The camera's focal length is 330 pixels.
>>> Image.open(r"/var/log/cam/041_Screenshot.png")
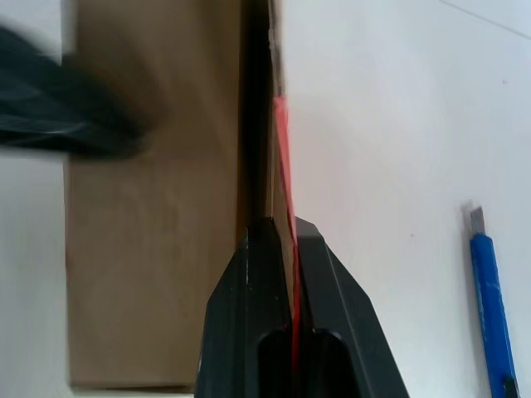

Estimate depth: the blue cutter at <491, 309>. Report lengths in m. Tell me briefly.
It's 0.210 metres away.
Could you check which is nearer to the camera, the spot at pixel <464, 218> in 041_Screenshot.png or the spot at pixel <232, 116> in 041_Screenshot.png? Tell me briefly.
The spot at pixel <232, 116> in 041_Screenshot.png sits closer.
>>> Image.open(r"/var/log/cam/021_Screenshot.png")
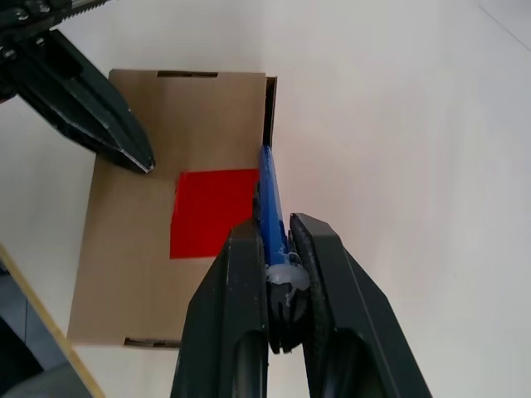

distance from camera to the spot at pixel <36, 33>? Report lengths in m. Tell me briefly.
Maybe 0.133 metres.
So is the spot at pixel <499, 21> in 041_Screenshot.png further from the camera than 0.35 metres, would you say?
nope
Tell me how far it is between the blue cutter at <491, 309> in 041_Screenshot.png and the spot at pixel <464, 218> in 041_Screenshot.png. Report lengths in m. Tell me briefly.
Best guess: 0.060 metres.
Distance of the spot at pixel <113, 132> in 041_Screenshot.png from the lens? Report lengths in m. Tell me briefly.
It's roughly 0.101 metres from the lens.
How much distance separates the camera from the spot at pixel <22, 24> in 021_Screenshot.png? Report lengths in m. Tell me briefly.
About 0.127 metres from the camera.
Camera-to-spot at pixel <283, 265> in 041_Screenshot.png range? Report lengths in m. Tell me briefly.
Somewhere near 0.069 metres.
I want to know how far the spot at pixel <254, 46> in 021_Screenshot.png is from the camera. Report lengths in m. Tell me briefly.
Roughly 0.266 metres from the viewpoint.
